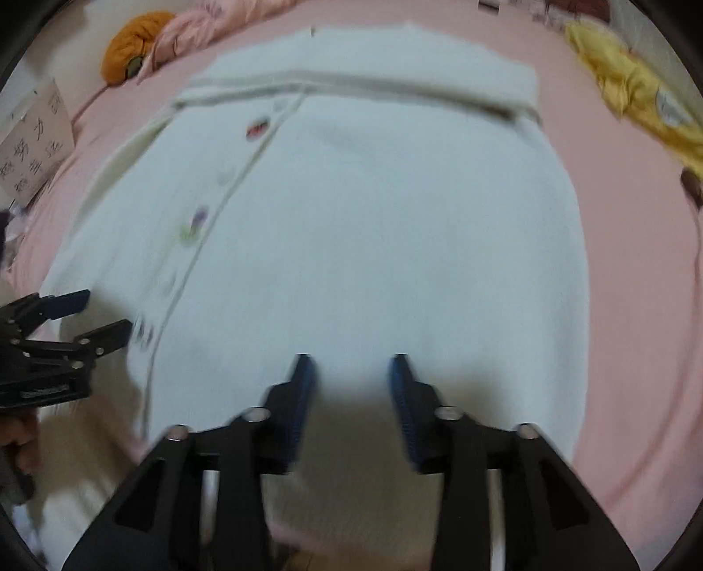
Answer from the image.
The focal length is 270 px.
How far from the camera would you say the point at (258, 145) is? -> 181 millimetres
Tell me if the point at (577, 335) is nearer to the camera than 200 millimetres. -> yes
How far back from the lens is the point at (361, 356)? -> 117 millimetres
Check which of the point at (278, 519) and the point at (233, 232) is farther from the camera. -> the point at (233, 232)
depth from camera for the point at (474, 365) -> 110 millimetres
